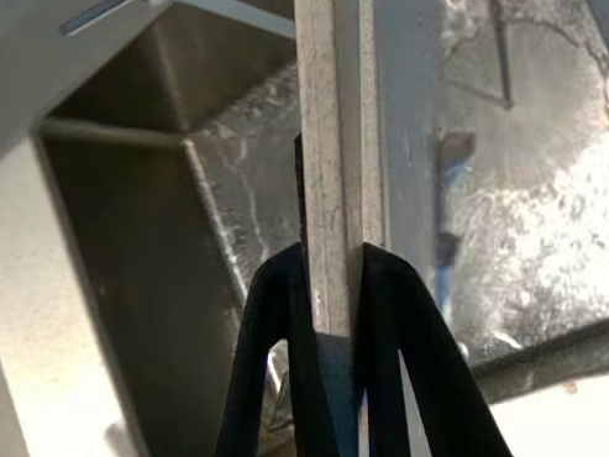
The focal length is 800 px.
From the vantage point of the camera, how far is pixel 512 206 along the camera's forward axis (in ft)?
2.427

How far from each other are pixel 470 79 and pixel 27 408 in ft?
1.911

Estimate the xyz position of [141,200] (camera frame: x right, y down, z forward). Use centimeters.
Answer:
(-18.8, -3.1, 89.7)

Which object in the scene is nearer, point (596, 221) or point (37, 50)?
point (596, 221)

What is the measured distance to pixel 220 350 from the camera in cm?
88.5

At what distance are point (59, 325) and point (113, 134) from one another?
22.8 centimetres

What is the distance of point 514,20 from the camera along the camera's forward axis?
0.736m

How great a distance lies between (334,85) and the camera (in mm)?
113

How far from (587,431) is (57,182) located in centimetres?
57.2

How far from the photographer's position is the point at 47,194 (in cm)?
82.4

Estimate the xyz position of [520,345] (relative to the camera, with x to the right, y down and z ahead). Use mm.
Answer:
(194, 107, 726)

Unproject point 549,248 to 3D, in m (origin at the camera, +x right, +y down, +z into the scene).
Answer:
(0.215, 0.019, 0.718)

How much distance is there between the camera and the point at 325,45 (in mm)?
114

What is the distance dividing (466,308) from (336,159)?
0.663m

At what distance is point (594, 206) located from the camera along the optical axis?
0.695 metres

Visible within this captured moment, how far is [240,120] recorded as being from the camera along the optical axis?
93.0 centimetres

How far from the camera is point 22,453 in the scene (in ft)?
2.817

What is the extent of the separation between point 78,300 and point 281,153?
0.274m

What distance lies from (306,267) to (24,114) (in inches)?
31.53
